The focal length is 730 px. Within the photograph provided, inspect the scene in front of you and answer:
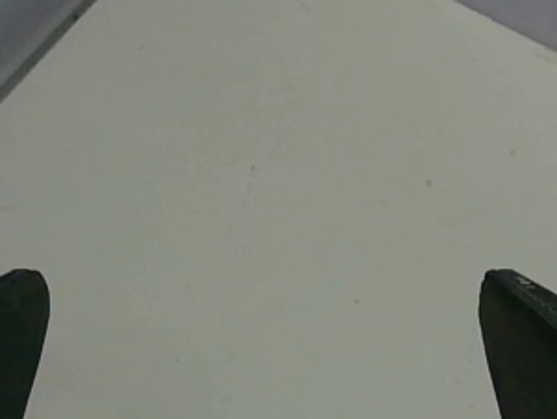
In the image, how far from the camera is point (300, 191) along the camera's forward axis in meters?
0.53

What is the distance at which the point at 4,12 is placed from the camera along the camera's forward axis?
52.5 centimetres

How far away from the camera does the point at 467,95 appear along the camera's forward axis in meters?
0.64

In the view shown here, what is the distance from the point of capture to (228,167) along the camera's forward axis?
526 millimetres

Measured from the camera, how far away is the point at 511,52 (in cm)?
68.5

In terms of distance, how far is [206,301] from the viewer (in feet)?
1.52

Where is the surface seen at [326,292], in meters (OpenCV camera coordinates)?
(0.033, 0.055, 0.489)

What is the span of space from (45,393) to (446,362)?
0.26 meters

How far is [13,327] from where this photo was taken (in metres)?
0.14

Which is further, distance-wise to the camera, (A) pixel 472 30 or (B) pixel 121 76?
(A) pixel 472 30

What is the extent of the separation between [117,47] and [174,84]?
0.179 ft

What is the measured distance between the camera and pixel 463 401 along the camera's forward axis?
0.47 meters

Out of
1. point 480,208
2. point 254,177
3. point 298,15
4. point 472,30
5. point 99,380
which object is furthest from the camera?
point 472,30

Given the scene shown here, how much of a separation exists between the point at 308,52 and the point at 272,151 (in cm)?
11.7

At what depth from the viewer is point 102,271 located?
17.98 inches

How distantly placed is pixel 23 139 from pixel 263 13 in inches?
9.50

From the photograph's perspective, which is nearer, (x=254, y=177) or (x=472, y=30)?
(x=254, y=177)

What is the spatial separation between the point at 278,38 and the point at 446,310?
26.9 cm

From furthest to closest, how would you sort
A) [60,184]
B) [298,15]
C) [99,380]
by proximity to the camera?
[298,15] > [60,184] > [99,380]

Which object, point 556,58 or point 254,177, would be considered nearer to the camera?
point 254,177

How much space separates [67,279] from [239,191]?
13.5 centimetres

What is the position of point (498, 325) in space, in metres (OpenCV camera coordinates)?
(0.042, 0.022, 0.137)

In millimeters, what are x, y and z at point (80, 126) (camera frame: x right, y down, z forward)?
(-139, -58, 511)
